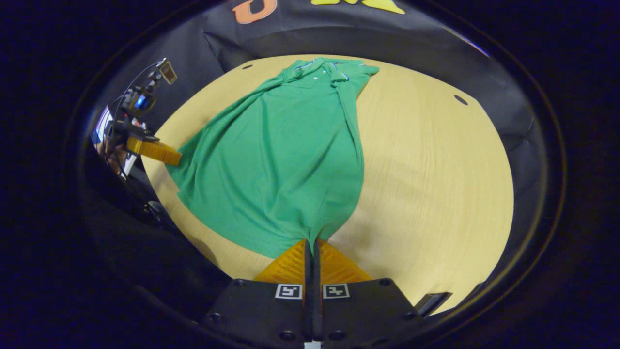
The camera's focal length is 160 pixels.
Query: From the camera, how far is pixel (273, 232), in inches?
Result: 6.2
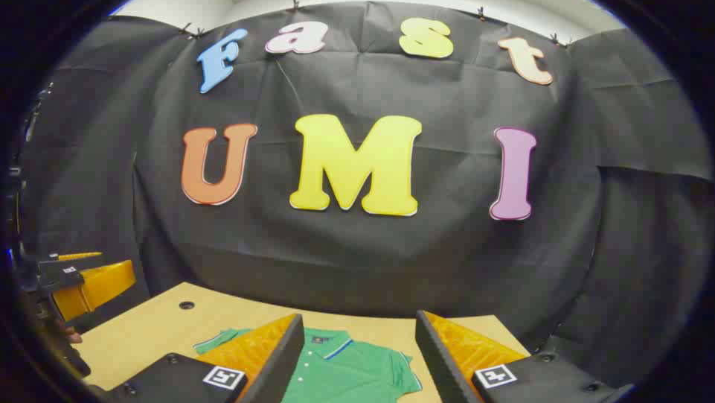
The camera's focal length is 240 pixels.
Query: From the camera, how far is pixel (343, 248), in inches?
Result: 25.7
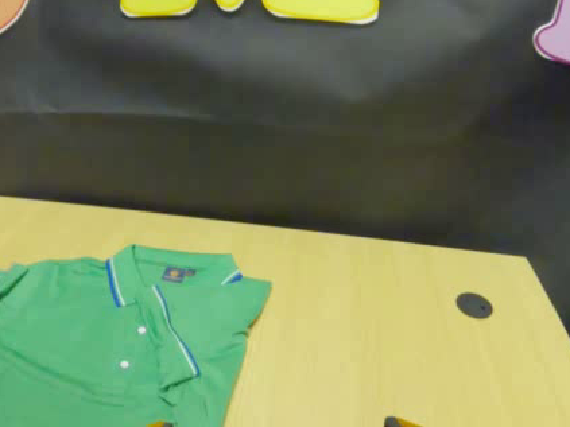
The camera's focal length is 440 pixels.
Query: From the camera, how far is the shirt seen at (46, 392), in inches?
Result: 13.7
